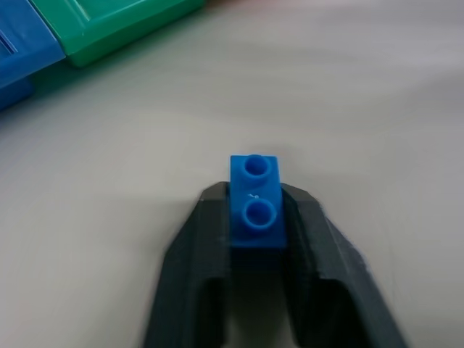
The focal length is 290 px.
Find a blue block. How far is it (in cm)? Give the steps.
Location: (255, 190)
Edges: (230, 203), (281, 201)
Size in pixels = sqrt((281 - 230)^2 + (203 - 201)^2) = 51 px
Actual size: about 1.5 cm
Distance = focal length * actual size / size in pixels = 290 * 1.5 / 51 = 8.5 cm
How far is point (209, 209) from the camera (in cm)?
7.5
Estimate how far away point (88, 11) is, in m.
0.13
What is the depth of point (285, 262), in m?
0.08
